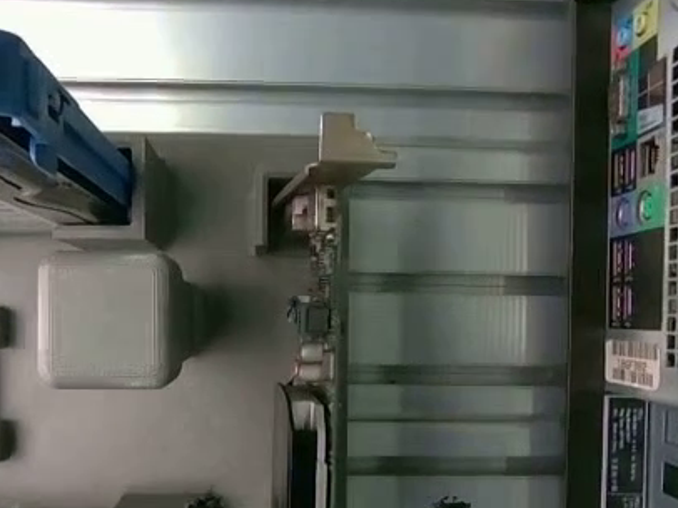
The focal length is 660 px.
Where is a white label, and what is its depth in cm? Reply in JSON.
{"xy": [633, 363], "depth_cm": 24.9}
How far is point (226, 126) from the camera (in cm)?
28.1
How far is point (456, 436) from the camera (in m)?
0.28
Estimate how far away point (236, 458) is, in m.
0.28
